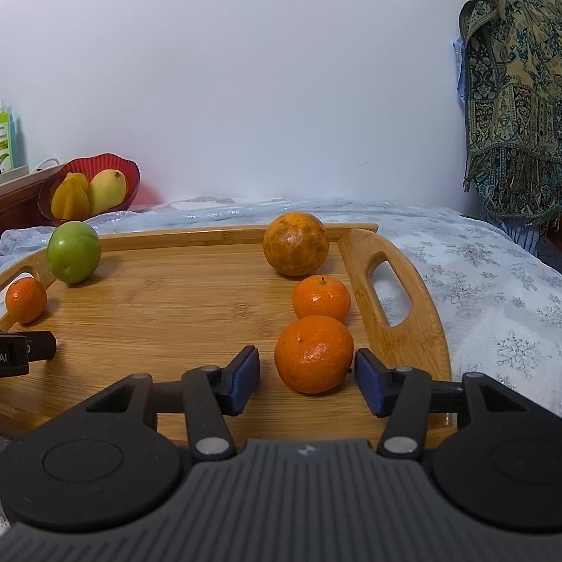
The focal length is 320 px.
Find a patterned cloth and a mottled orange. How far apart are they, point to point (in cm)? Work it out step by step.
Patterned cloth: pixel (545, 108), depth ≈ 48.6 cm
Mottled orange: pixel (295, 244), depth ≈ 24.1 cm
Offset in the image plane ≈ 62.4 cm
Depth offset = 48.6 − 24.1 = 24.5 cm
Distance = √(offset in the image plane² + depth offset²) = √(62.4² + 24.5²) = 67.0 cm
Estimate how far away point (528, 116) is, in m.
0.467
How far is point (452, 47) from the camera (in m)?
0.531
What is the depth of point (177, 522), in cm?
3.5
